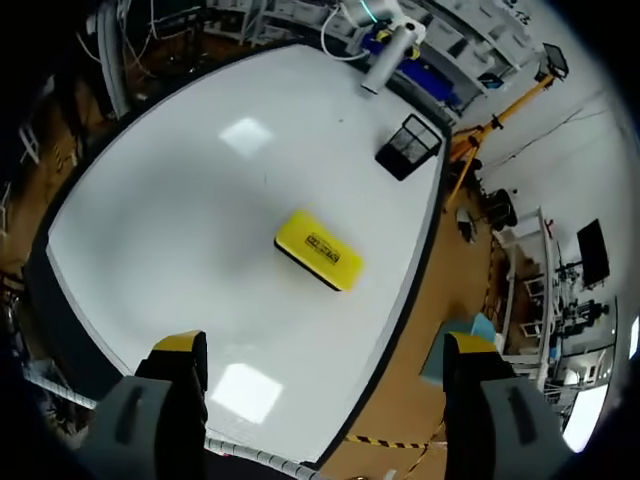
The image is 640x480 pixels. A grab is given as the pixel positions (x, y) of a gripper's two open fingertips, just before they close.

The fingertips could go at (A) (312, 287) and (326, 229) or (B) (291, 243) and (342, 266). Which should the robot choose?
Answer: A

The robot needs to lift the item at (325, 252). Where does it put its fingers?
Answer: [[294, 276], [335, 235]]

